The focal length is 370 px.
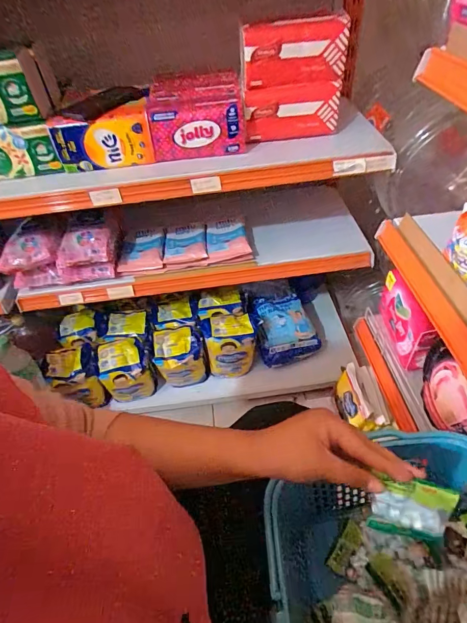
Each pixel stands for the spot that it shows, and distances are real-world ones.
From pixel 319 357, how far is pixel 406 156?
0.630 m

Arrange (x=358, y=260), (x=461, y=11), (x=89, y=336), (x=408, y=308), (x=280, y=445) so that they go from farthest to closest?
(x=89, y=336), (x=358, y=260), (x=408, y=308), (x=461, y=11), (x=280, y=445)

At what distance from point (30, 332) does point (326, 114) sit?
3.207 ft

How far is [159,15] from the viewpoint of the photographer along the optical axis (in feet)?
2.008

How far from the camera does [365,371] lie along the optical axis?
943 mm

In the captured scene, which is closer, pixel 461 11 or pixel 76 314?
pixel 461 11

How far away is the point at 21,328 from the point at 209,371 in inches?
21.57

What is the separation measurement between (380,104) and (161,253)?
2.002 ft

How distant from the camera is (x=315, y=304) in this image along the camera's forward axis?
1305mm

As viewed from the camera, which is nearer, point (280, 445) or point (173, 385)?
point (280, 445)

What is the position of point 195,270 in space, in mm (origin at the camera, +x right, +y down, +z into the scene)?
(-95, -100, 911)

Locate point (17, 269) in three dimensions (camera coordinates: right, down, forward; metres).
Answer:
(-0.495, -0.097, 0.847)

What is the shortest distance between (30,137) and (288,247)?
688mm

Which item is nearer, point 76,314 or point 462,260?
point 462,260

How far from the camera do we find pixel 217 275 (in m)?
0.916

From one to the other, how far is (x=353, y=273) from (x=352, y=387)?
1.316 ft

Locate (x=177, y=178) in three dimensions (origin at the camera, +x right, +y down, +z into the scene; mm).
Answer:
(-112, -264, 732)

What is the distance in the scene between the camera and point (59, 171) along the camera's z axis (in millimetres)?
777

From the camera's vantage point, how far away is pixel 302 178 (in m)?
0.749

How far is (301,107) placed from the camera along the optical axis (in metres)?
0.752

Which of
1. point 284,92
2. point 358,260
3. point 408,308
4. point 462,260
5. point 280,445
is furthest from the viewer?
point 358,260

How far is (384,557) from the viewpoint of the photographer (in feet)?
1.705

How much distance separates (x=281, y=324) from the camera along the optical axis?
1.105m
